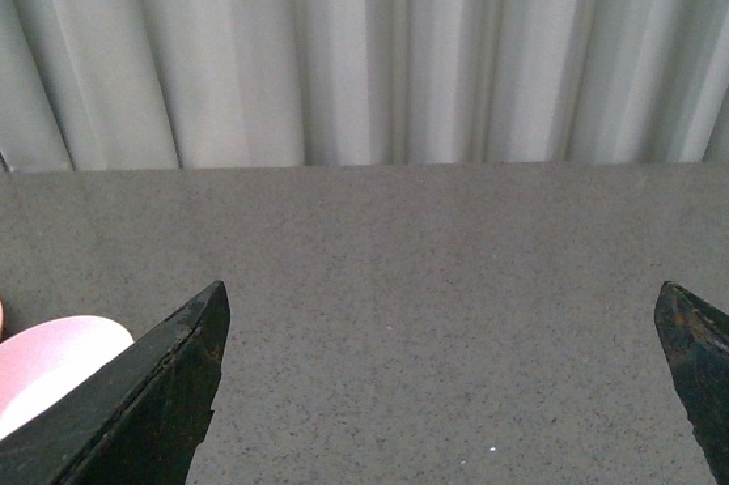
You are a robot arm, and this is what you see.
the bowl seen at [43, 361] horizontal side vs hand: Left
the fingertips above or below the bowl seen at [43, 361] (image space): Above
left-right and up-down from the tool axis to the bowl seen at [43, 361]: 11.2 in to the left and 10.4 in down
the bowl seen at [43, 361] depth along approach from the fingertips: 8.1 in
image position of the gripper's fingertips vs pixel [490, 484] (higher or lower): Higher
